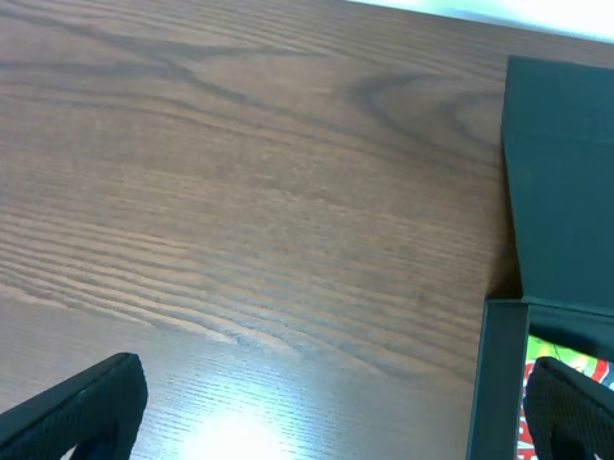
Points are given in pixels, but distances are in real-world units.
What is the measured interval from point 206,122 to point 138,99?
74mm

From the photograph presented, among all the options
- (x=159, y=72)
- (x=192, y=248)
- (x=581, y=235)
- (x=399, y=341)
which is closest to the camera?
(x=581, y=235)

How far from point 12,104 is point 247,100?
9.41 inches

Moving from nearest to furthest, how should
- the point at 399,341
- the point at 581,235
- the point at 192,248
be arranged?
the point at 581,235 < the point at 399,341 < the point at 192,248

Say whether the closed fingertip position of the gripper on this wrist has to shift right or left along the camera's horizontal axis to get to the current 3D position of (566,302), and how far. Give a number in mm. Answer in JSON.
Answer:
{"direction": "right", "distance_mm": 177}

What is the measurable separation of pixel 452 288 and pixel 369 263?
0.08 m

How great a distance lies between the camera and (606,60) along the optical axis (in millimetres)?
391

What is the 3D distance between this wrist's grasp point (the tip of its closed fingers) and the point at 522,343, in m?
0.25

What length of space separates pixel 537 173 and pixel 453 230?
88 millimetres

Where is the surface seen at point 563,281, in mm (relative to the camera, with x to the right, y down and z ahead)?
(186, 38, 289)

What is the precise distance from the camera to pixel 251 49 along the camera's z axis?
42.1 centimetres

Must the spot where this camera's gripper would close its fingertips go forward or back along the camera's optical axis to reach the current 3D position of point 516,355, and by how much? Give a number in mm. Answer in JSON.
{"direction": "forward", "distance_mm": 202}

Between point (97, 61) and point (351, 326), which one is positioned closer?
point (351, 326)

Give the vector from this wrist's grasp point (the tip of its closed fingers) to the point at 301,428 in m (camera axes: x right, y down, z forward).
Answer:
(-0.009, 0.138, 0.264)

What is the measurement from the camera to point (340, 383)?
0.36 metres

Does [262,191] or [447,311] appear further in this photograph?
[262,191]

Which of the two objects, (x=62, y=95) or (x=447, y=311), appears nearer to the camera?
(x=447, y=311)

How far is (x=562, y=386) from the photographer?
7.8 centimetres

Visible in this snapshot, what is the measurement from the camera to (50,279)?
1.309ft

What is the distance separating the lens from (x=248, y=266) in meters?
0.39

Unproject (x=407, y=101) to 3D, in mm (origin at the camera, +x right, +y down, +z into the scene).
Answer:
(98, -125, 399)

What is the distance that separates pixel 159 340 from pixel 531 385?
1.147ft

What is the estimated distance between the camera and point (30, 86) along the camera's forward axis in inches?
17.08

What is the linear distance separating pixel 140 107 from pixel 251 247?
0.18 meters

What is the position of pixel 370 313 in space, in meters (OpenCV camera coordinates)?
(0.057, 0.075, 0.369)

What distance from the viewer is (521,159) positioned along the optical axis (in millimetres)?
362

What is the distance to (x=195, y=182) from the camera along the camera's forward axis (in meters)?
0.40
